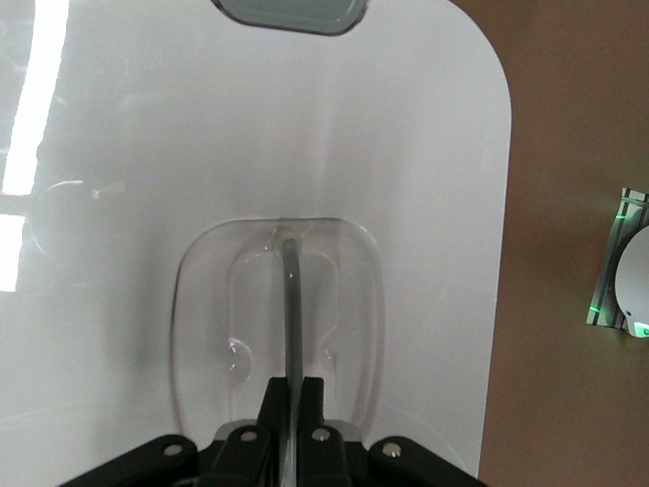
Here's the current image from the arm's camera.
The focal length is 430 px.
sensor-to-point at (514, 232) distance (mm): 520
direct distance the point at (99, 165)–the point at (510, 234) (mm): 470
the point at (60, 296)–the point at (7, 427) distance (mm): 52
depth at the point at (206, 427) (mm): 188
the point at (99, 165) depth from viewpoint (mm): 169
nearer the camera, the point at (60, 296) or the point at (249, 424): point at (249, 424)
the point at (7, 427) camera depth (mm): 162
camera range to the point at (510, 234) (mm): 518
